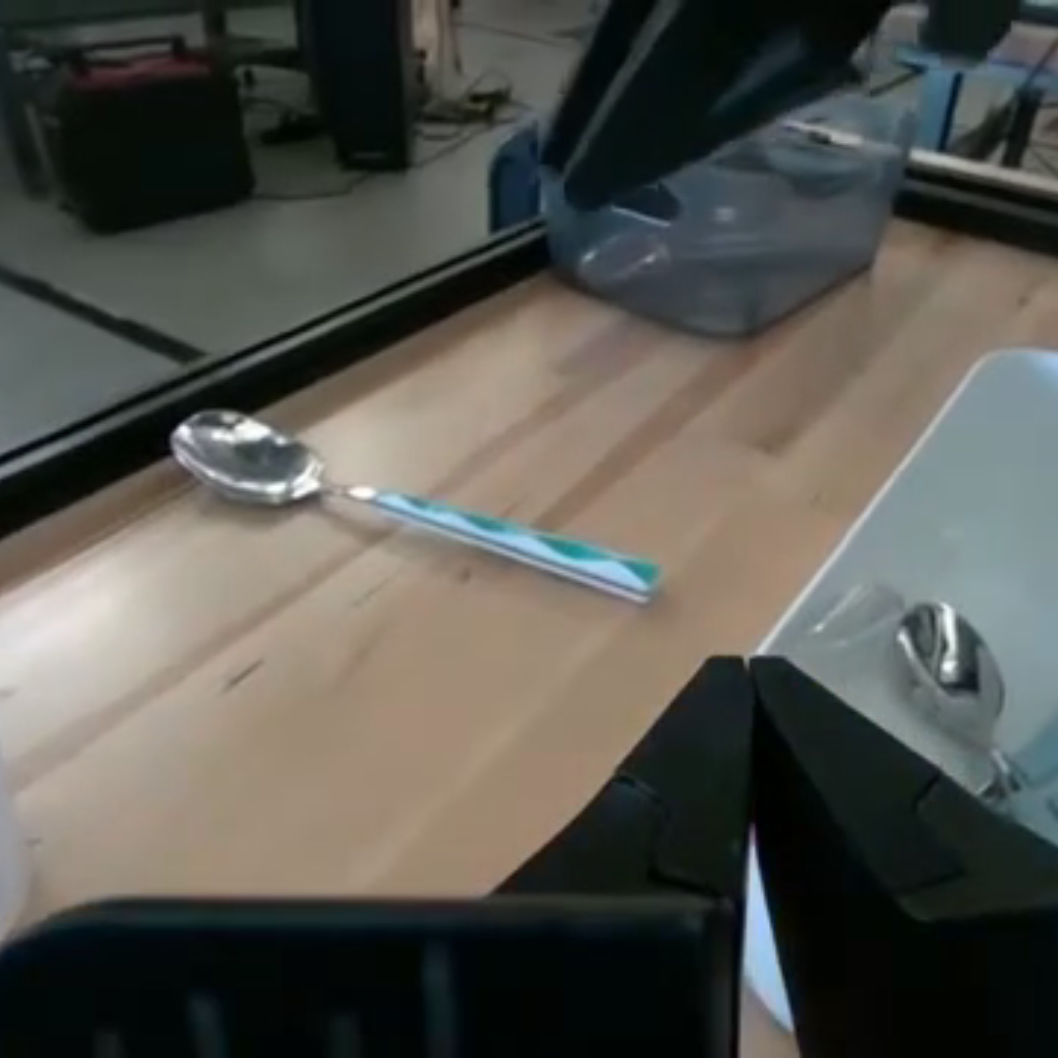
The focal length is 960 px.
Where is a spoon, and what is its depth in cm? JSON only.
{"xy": [263, 471], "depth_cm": 32.5}
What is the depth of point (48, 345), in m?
2.144
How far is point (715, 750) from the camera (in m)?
0.079
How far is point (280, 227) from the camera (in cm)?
285.0
